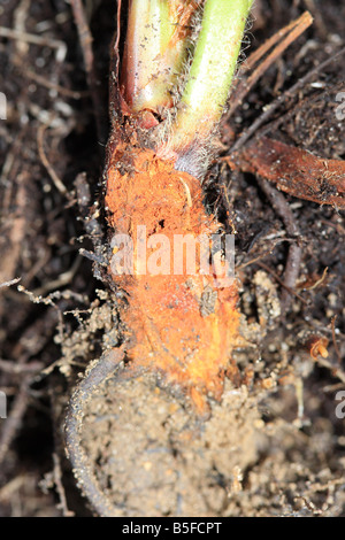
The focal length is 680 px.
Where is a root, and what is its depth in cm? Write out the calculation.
Pixel: (77, 424)
Opposite edges: (94, 509), (102, 355)
Apparent size = sqrt((102 - 94)**2 + (509 - 355)**2) = 154 px
Real size ~ 2.2 cm
Depth = focal length * real size / apparent size = 680 * 2.2 / 154 = 9.7 cm
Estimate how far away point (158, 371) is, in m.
0.10
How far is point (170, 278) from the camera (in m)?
0.09
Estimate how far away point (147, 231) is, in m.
0.09
